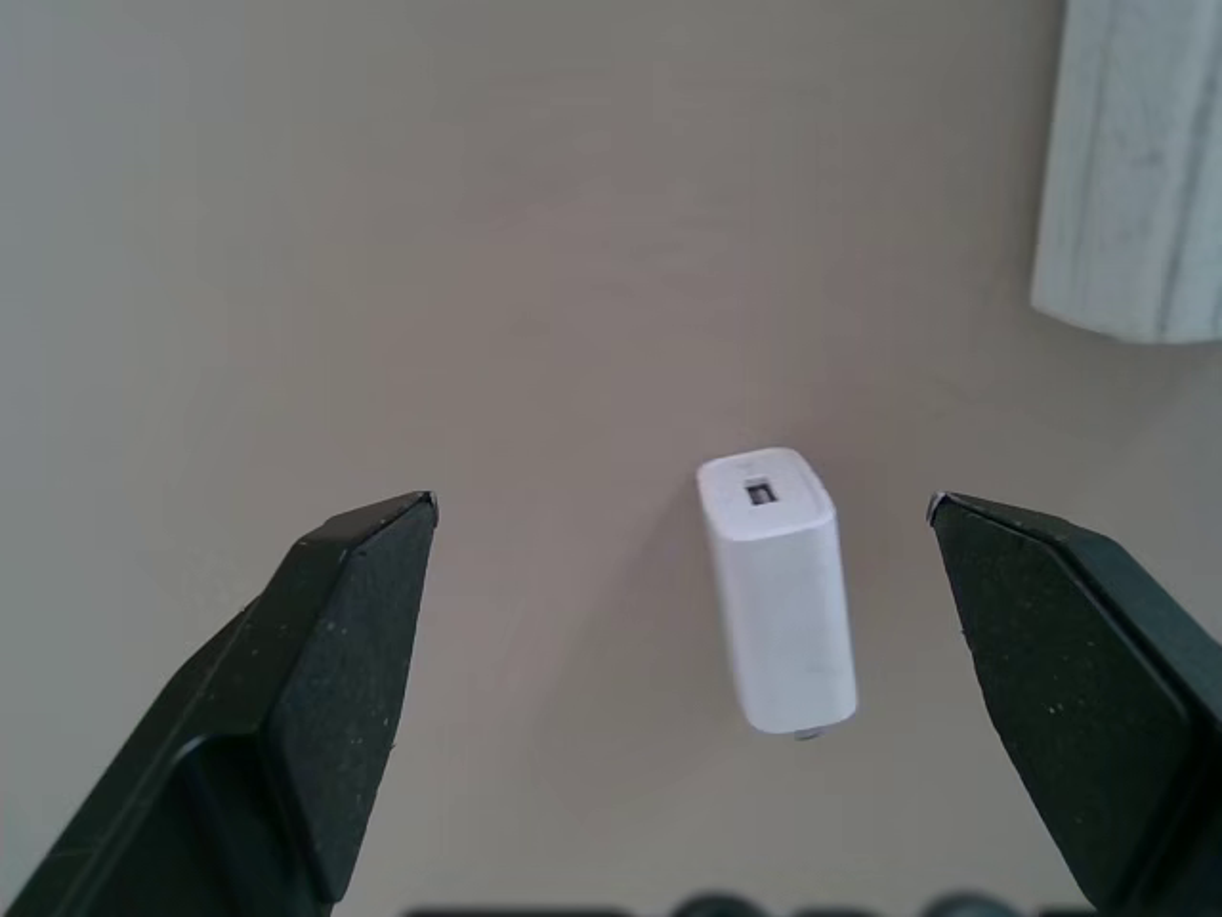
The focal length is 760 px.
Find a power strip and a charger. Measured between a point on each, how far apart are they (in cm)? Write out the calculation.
Power strip: pixel (1137, 172), depth ≈ 11.9 cm
Charger: pixel (778, 591), depth ≈ 14.1 cm
Offset across the image ≈ 8.8 cm
Depth offset = 14.1 − 11.9 = 2.2 cm
Total distance = √(offset across the image² + depth offset²) = √(8.8² + 2.2²) = 9.1 cm
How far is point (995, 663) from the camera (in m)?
0.09
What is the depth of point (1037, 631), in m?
0.08
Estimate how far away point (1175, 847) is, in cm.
6.2
